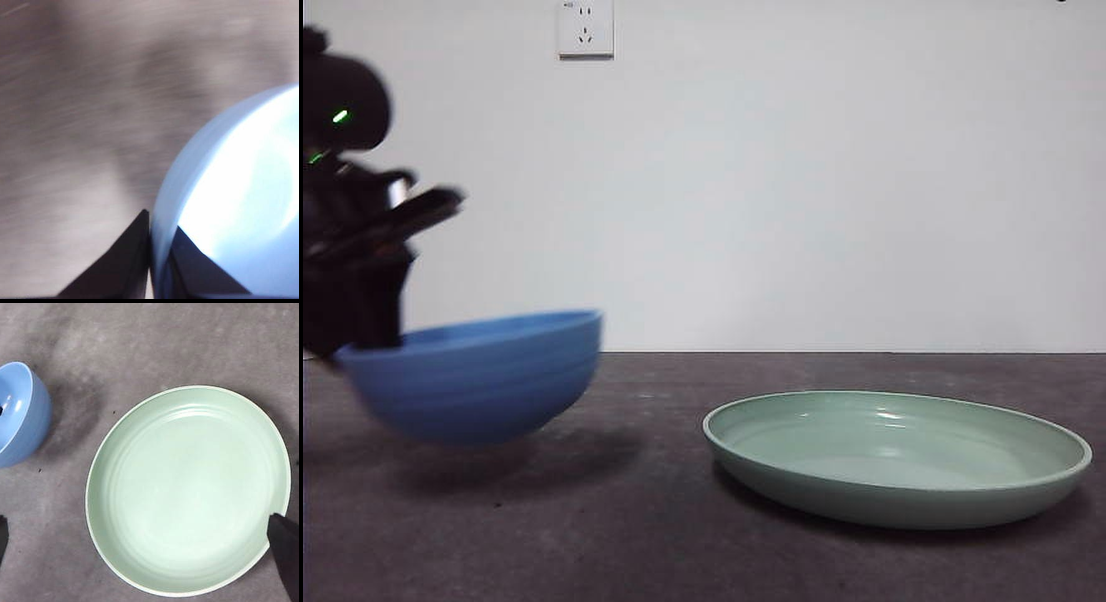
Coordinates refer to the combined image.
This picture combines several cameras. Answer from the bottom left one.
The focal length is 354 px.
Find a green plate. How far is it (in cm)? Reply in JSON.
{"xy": [186, 488], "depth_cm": 34.5}
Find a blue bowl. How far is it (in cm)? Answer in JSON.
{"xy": [9, 419], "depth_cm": 48.6}
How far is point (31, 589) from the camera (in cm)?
38.7
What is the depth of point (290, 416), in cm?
33.1
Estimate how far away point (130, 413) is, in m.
0.380
